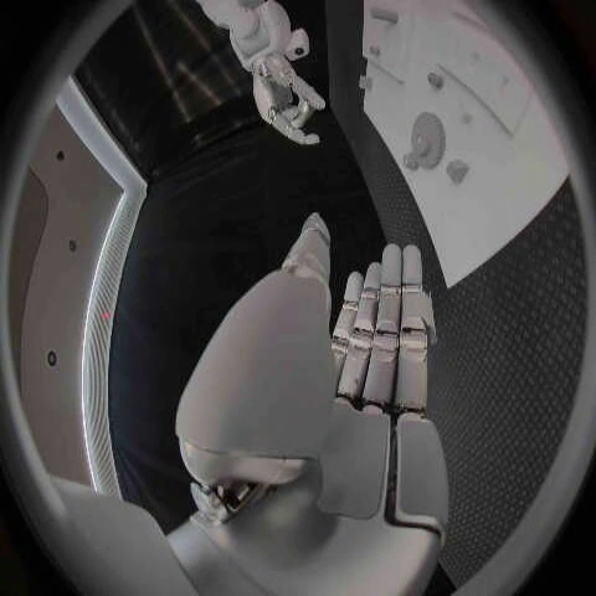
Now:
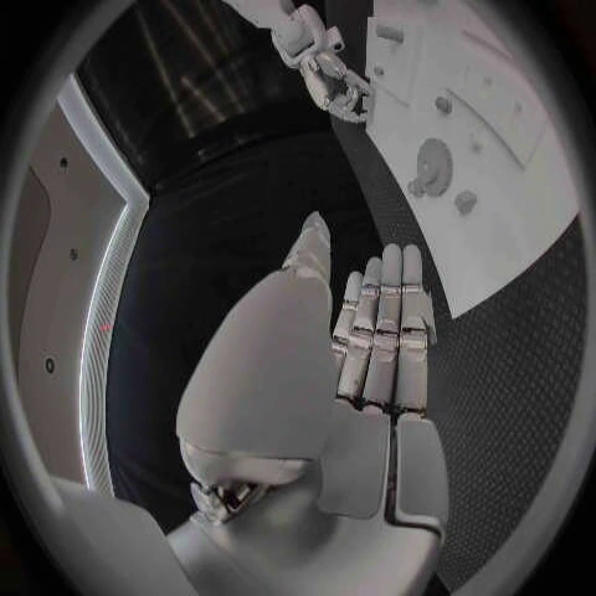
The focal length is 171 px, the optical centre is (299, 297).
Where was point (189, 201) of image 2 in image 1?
[187, 186]
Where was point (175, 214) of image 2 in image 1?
[173, 200]
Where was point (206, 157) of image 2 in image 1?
[203, 141]
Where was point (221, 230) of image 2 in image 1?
[220, 213]
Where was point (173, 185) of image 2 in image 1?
[170, 172]
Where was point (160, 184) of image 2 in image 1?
[157, 170]
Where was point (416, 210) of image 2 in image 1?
[411, 183]
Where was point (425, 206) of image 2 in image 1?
[419, 179]
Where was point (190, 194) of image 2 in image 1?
[188, 179]
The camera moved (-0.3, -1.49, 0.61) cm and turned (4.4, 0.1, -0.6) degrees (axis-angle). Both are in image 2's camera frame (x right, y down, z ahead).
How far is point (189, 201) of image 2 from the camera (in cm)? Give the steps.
Same point in image 1: (187, 186)
Lens distortion: too large to triangulate
Depth ≈ 111.3 cm
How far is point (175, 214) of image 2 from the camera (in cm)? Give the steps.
Same point in image 1: (173, 200)
Lens distortion: too large to triangulate
Depth ≈ 108.9 cm
